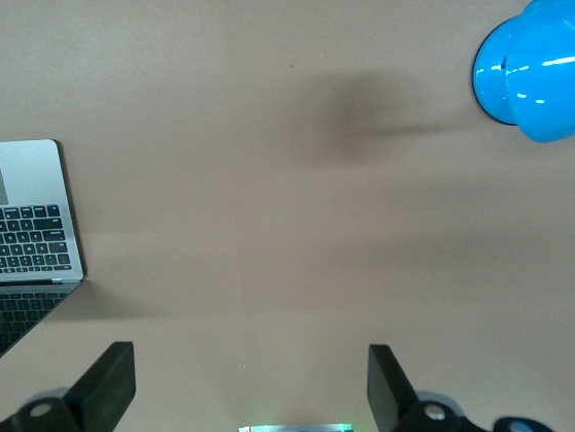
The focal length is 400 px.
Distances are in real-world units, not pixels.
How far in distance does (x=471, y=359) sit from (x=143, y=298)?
0.54 meters

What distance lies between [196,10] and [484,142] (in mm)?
430

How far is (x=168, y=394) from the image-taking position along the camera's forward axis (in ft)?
2.17

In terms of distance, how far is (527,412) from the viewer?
69.1 centimetres

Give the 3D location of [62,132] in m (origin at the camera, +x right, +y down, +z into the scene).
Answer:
(-0.311, -0.115, 0.539)

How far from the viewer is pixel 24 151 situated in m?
0.54

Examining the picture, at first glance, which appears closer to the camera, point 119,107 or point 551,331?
point 119,107

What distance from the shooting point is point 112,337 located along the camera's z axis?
0.63 metres

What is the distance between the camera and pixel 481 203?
23.03 inches

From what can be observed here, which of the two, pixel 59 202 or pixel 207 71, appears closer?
pixel 207 71

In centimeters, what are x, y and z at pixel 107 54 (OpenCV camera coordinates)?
(-23.7, -21.3, 51.3)

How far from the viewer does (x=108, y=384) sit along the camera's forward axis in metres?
0.13

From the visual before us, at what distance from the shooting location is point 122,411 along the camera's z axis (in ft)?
0.46

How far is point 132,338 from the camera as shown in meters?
0.63

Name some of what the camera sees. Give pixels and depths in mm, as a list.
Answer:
- laptop (11, 227): 567 mm

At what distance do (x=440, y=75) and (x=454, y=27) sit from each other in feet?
0.20

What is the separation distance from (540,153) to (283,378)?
0.52 m

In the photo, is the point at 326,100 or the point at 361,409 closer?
the point at 326,100
